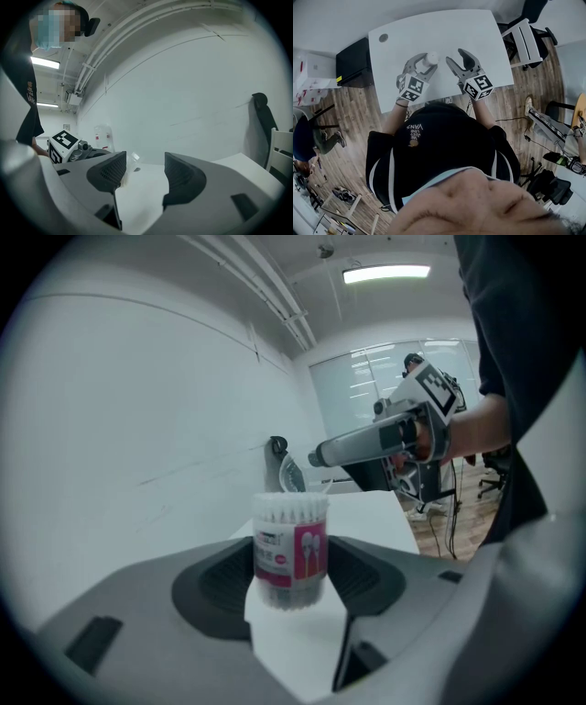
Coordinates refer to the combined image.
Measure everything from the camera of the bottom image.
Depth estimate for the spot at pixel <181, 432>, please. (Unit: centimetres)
Estimated at 58 cm.
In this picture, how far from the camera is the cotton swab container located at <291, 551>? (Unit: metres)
Looks like 0.07 m.
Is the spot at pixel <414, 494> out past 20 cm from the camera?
nope
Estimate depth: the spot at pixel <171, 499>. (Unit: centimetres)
The spot at pixel <171, 499> sits about 50 cm away.
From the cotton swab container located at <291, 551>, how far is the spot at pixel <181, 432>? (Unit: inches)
31 in or so.
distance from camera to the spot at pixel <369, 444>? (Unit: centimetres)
It's roughly 11 cm from the lens.
